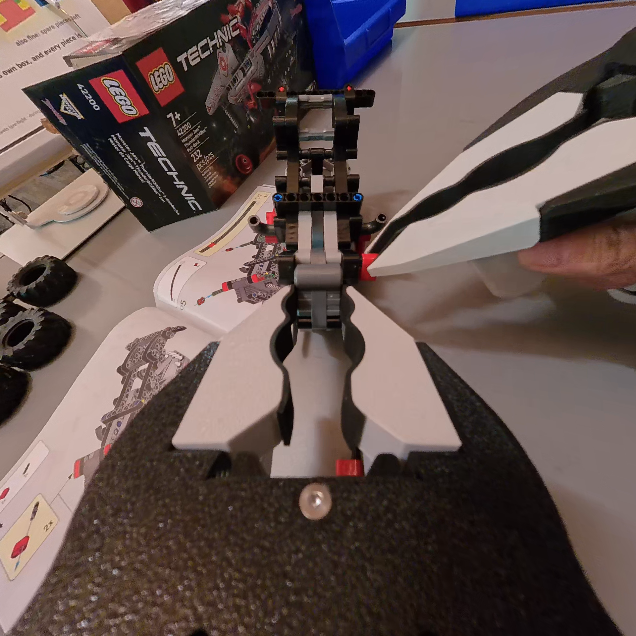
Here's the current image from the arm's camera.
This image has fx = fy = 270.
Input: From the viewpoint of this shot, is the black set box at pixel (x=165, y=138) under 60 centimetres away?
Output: yes
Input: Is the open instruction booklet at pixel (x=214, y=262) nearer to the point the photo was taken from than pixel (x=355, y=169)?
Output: yes
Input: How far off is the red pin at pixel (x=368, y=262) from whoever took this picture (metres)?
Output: 0.135 metres
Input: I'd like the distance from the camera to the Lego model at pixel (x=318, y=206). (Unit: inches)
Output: 6.5 inches
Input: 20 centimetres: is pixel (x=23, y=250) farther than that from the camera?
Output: yes
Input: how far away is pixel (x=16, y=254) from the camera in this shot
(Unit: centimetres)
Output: 35.0 centimetres
